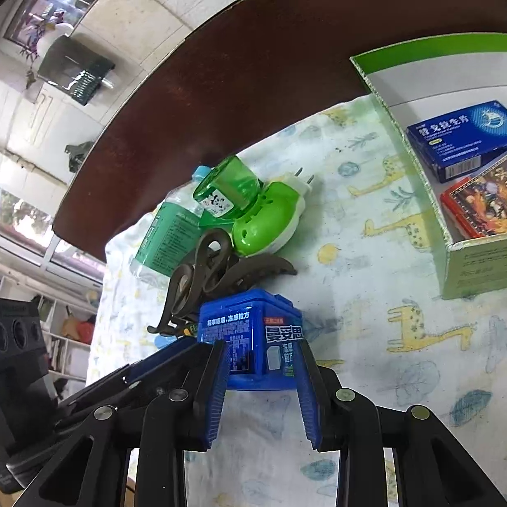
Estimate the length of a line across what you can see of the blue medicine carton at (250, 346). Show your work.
Real size ≈ 5.4 cm
Edge pixels: (250, 290), (250, 390)
Apparent size = 390 - 290 = 100 px
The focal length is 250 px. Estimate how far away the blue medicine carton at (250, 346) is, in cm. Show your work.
Depth = focal length · real size / apparent size = 250 · 5.4 / 100 = 13.5 cm
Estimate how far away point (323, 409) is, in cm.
7.2
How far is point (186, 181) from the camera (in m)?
0.31
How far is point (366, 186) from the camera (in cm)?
18.1
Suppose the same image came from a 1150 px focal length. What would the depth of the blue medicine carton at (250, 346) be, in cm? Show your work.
Depth = focal length · real size / apparent size = 1150 · 5.4 / 100 = 62.1 cm
